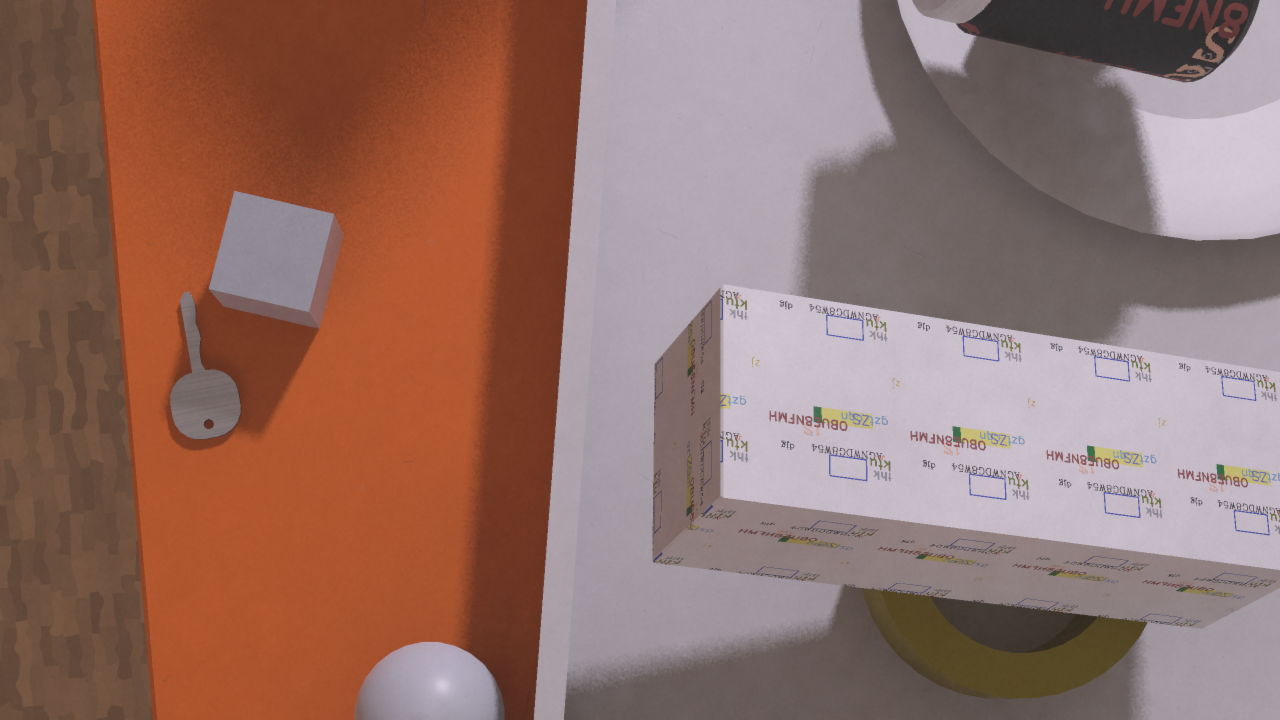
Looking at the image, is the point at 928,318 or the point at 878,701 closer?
the point at 928,318

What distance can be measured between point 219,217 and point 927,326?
30.6 cm

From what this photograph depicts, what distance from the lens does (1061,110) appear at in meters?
0.939

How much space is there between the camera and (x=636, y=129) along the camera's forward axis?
0.942 m

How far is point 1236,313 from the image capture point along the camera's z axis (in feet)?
3.081

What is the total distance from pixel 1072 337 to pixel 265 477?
0.327 metres

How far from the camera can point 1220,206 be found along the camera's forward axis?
3.041 ft

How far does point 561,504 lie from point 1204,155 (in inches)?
11.97

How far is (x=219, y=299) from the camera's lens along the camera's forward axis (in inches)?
35.90

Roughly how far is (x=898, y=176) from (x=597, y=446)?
0.539ft

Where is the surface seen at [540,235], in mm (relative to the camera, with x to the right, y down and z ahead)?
(-40, -50, 938)

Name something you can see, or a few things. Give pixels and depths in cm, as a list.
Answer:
- key (203,389): 92.0 cm
- box (964,462): 77.5 cm

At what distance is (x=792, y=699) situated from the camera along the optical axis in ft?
2.987

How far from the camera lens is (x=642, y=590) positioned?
0.915 metres

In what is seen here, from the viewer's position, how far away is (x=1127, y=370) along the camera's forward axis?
81.0 cm

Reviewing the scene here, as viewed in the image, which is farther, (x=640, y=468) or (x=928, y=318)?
(x=640, y=468)

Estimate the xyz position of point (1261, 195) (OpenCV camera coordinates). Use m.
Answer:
(0.248, -0.066, 0.929)
